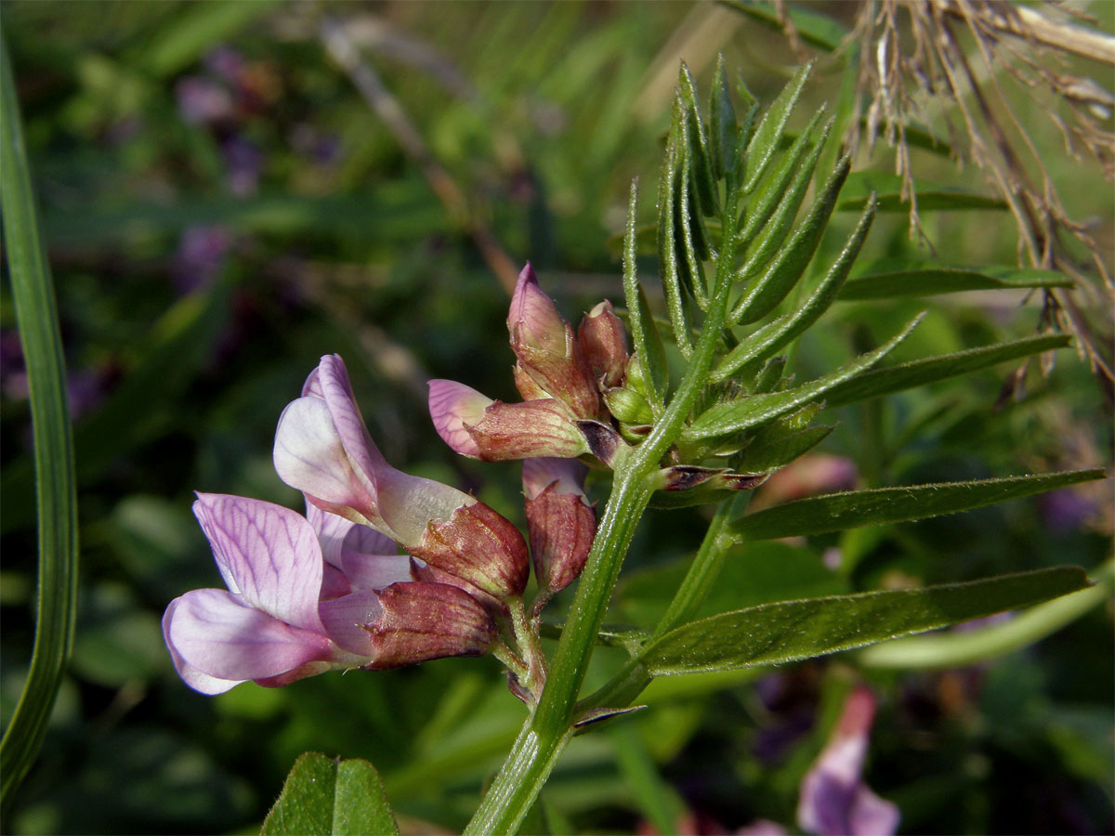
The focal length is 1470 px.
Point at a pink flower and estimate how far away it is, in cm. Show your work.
Position in the image: (296, 609)
Opposite edges: (172, 601), (492, 632)
Apparent size = √((492 − 172)² + (632 − 601)²) = 321 px
Real size ≈ 1.4 cm
Depth = focal length × real size ÷ apparent size = 1470 × 1.4 ÷ 321 = 6.4 cm
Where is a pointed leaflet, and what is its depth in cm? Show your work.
Position in the image: (843, 623)
Opposite edges: (639, 657), (1087, 580)
Apparent size = √((1087 − 639)² + (657 − 580)²) = 455 px
Real size ≈ 1.8 cm
Depth = focal length × real size ÷ apparent size = 1470 × 1.8 ÷ 455 = 5.8 cm
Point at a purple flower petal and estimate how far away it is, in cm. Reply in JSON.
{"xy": [235, 639], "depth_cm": 6.1}
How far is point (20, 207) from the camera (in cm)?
8.4
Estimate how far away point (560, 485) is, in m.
0.066
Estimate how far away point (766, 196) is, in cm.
6.1
